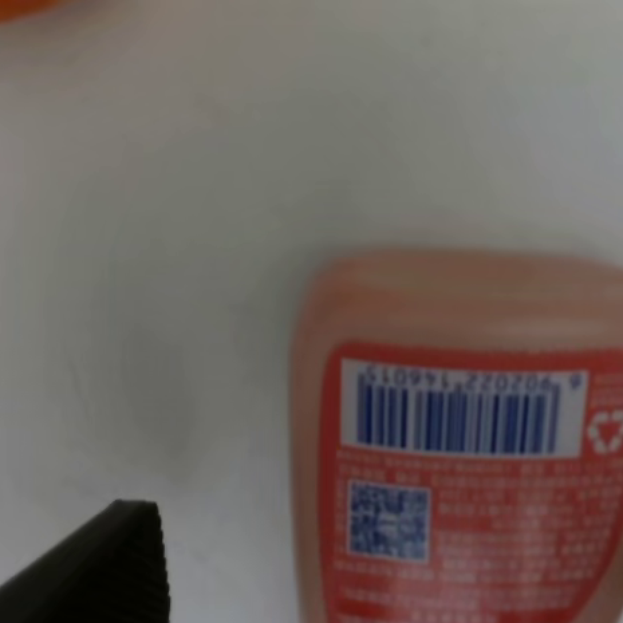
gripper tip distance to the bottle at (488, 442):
3 centimetres
